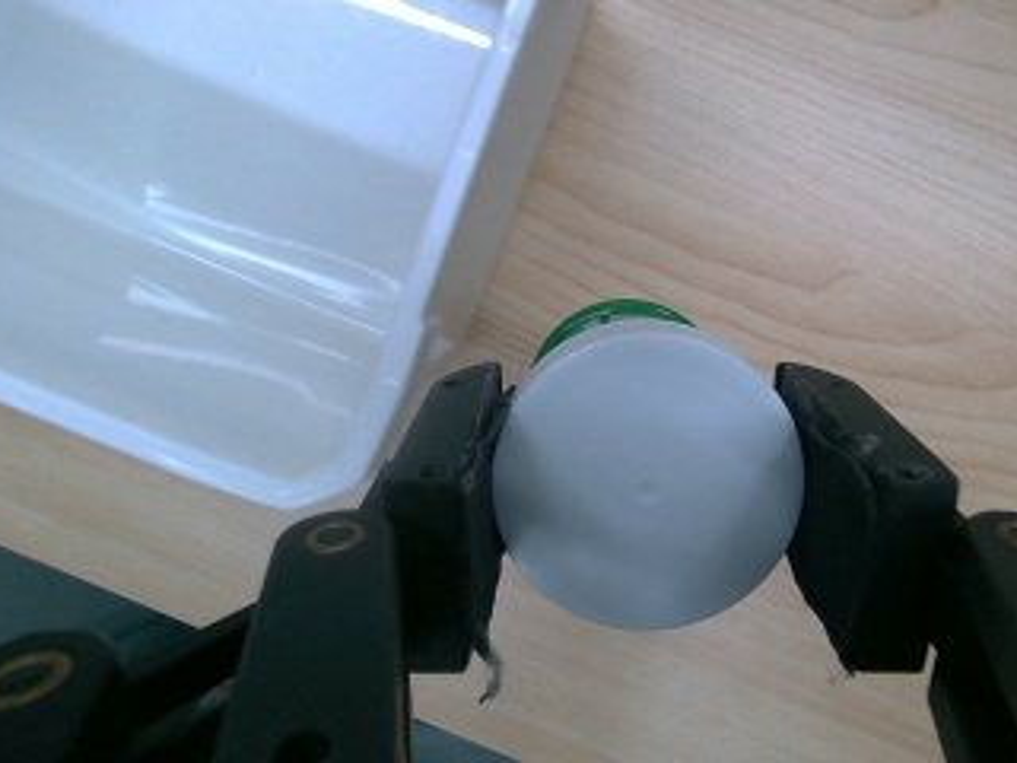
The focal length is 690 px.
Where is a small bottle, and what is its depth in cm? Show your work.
Pixel: (643, 472)
Endpoints: (516, 389), (773, 565)
Size in the image = √((773 − 516)² + (565 − 389)²) = 311 px
Real size ≈ 4.1 cm
Depth = focal length × real size ÷ size in the image = 690 × 4.1 ÷ 311 = 9.1 cm
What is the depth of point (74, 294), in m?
0.28
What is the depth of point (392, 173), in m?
0.26
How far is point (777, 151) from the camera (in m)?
0.26
